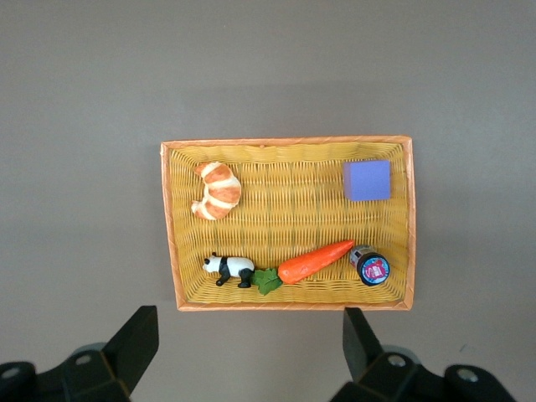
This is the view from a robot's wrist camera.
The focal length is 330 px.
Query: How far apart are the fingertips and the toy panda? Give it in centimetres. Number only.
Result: 41.4
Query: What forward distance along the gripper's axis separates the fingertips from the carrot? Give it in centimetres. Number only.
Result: 39.3
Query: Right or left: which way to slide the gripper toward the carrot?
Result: right
